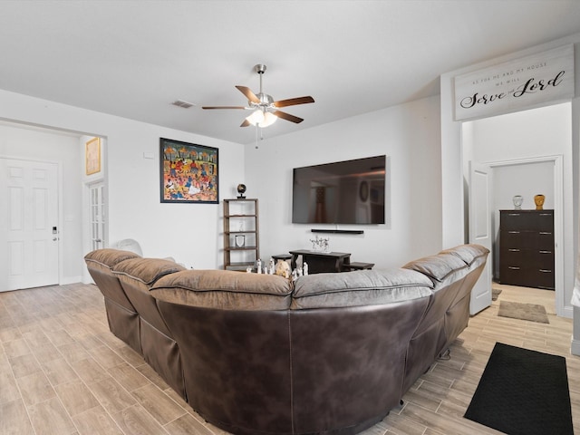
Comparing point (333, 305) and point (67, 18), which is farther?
point (67, 18)

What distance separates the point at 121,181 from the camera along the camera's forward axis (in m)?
4.53

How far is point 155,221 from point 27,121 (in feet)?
6.64

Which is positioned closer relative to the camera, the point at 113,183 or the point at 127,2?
the point at 127,2

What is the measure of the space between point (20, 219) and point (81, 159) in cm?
148

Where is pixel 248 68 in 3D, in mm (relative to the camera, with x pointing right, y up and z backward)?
(-423, 1529, -3078)

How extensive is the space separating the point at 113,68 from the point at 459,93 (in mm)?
3588

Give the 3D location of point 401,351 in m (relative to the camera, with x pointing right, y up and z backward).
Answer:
(0.59, -0.71, -1.59)

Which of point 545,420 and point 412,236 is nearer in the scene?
point 545,420

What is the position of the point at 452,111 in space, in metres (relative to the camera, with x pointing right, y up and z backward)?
(1.76, 1.14, -3.25)

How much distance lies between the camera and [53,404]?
1928mm

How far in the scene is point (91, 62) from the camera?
9.62ft

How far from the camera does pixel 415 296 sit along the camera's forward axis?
1.47m

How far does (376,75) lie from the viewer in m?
3.29

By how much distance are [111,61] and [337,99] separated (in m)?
2.57

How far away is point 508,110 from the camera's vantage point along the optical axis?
2.89 m

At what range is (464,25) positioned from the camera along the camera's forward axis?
244cm

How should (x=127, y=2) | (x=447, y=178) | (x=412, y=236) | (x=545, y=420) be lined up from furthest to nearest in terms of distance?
(x=412, y=236) > (x=447, y=178) > (x=127, y=2) > (x=545, y=420)

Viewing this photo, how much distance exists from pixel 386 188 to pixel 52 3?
12.8 feet

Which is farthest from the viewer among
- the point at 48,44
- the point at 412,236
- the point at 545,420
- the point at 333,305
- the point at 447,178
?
the point at 412,236

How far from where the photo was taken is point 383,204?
4266 mm

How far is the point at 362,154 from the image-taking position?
4.57 metres

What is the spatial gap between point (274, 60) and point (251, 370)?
271cm
